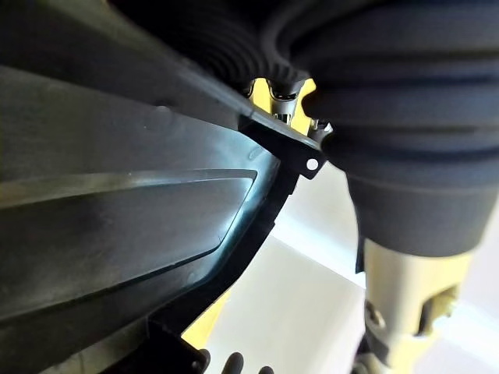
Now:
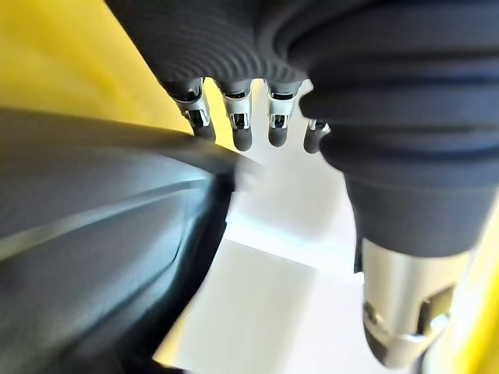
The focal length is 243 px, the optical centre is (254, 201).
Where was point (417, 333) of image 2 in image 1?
on the gripper
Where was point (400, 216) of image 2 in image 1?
on the gripper
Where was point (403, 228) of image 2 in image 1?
on the gripper
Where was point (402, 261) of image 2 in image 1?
on the gripper
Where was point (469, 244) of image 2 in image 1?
on the gripper
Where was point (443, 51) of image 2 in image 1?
on the gripper
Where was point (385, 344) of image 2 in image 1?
on the gripper
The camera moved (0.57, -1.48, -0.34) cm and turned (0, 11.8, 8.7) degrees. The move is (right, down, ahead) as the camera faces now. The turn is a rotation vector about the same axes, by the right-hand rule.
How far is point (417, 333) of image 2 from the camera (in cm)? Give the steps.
Same point in image 1: it moves with the camera, so can't triangulate
Estimated depth: about 7.6 cm
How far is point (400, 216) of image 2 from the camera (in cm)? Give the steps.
Same point in image 1: it moves with the camera, so can't triangulate
Estimated depth: about 6.2 cm
